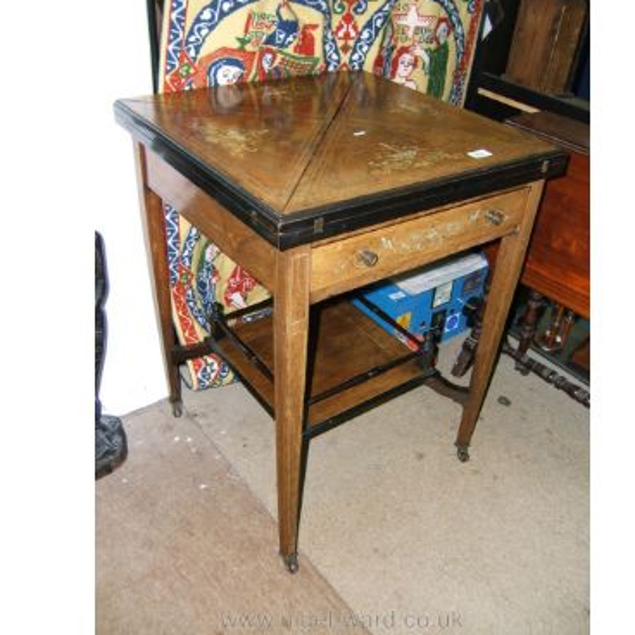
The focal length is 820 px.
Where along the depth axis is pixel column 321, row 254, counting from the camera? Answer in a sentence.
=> I'd say 4.5 feet.
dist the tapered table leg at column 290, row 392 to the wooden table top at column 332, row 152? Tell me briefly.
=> About 1.4 feet.
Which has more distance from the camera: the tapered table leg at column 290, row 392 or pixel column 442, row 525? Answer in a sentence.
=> Pixel column 442, row 525 is further away.
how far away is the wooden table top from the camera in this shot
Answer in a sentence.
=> It's about 4.9 feet away.
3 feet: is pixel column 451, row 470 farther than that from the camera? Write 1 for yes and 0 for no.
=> 1
